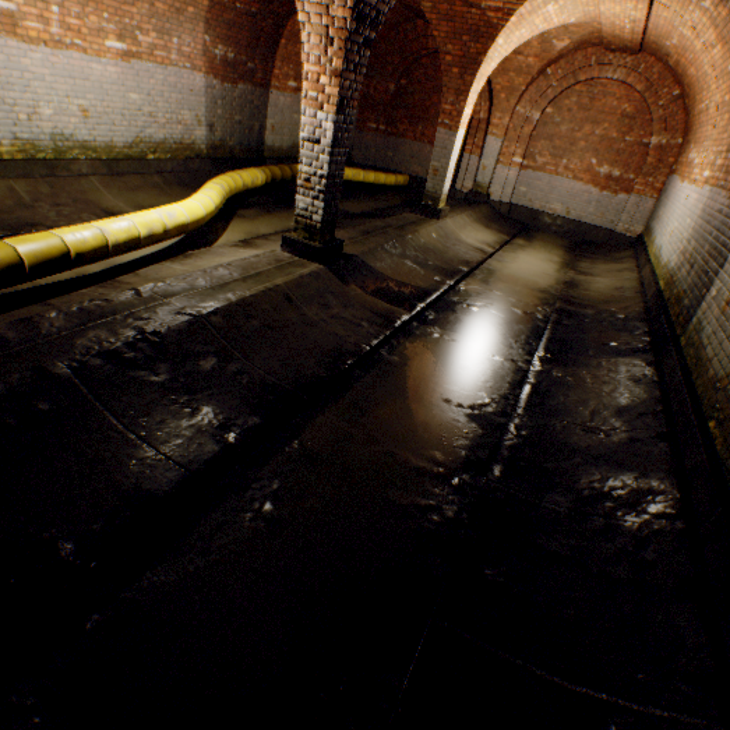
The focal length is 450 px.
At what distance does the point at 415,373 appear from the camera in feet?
16.2

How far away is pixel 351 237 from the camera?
7.46 m

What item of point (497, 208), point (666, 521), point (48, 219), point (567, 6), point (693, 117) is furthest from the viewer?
point (497, 208)

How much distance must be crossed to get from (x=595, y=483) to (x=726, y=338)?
6.22 ft

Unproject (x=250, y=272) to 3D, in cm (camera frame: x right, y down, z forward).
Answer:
(-135, -110, 535)

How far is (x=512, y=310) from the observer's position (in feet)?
23.7

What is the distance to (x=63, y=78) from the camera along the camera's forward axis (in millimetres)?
7124

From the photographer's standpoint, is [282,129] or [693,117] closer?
[693,117]

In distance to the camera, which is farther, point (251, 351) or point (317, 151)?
point (317, 151)

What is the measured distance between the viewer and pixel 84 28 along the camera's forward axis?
7072mm

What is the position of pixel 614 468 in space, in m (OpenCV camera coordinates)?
(2.06, 0.85, 3.61)

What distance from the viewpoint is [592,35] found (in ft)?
33.0

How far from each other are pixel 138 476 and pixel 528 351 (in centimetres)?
484

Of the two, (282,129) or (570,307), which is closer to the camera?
(570,307)

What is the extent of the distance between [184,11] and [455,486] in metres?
9.72

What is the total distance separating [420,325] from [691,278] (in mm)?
3613

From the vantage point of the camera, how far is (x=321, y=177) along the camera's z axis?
5625 millimetres

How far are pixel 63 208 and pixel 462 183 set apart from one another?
11.1 meters

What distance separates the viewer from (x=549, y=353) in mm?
5688

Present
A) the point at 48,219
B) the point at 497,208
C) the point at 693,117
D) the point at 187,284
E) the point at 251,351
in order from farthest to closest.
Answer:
1. the point at 497,208
2. the point at 693,117
3. the point at 48,219
4. the point at 187,284
5. the point at 251,351

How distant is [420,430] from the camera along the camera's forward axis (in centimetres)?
408

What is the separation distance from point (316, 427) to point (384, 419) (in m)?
0.66

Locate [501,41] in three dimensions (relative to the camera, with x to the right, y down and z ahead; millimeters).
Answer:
(2582, -6080, 8165)
